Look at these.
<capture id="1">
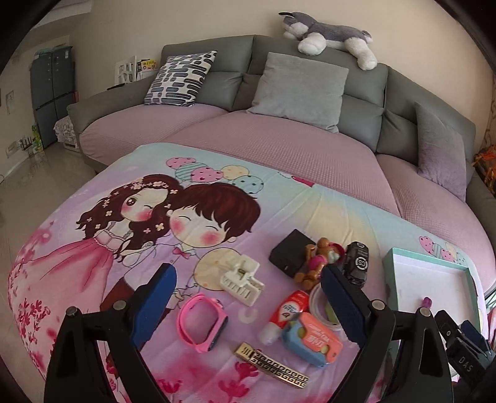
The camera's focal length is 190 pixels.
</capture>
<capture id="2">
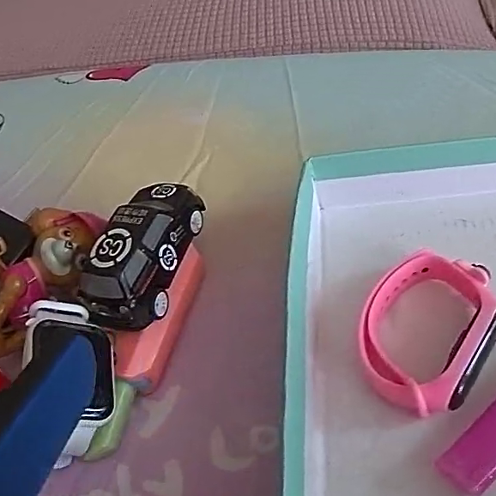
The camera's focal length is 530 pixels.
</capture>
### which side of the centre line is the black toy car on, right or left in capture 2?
left

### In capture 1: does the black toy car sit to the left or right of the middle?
right

